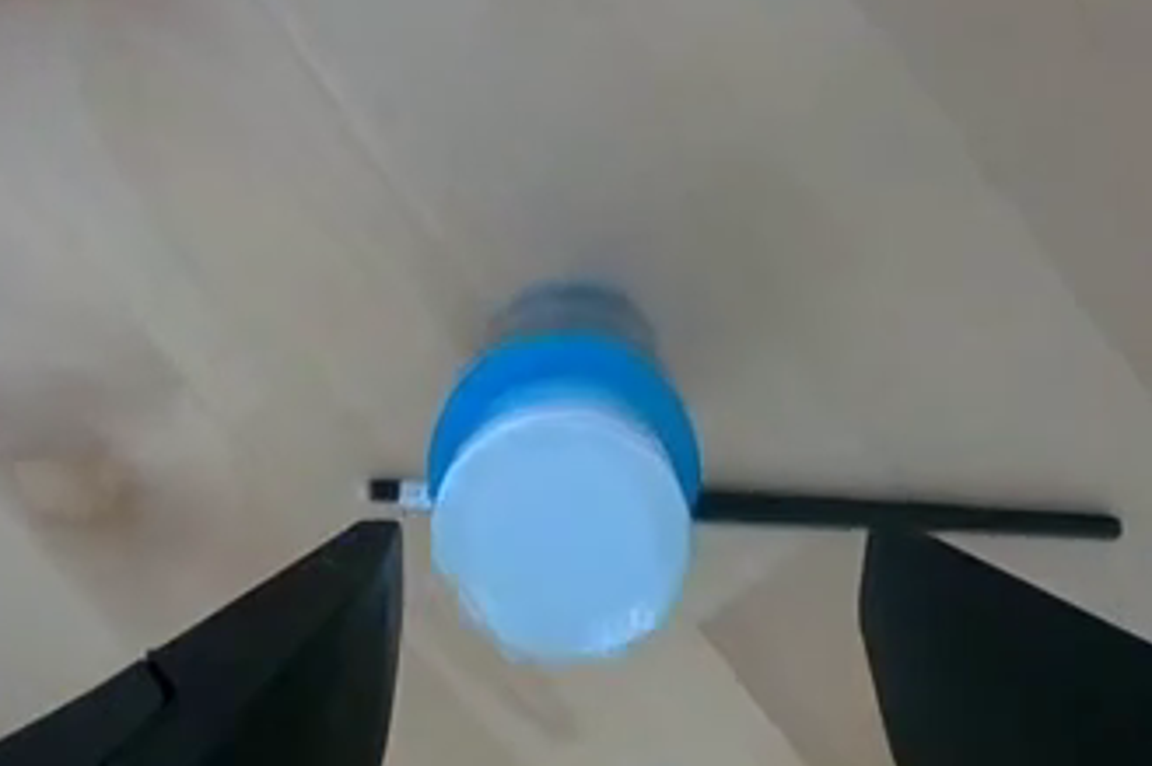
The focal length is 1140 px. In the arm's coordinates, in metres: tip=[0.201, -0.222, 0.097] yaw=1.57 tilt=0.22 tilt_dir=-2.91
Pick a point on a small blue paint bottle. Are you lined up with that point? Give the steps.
Small blue paint bottle: pixel (568, 477)
Where the gripper would land: (627, 553)
Error right in the image ≈ -0.006 m
Error up in the image ≈ 0.008 m
Image right, in the arm's axes = (cos(yaw), sin(yaw)) = (cos(1.57), sin(1.57)) = (0.001, 1.000)
Image up, in the arm's axes = (-sin(yaw), cos(yaw)) = (-1.000, 0.001)
Move = error right × image right + error up × image up = -0.006 × (0.001, 1.000) + 0.008 × (-1.000, 0.001) = (-0.008, -0.006) m
Goal = tip + move = (0.201, -0.222) + (-0.008, -0.006) = (0.193, -0.228) m
Distance to move = √((-0.008)² + (-0.006)²) = 0.010 m
Lined up (within 0.02 m)? 0.010 < 0.02, so yes
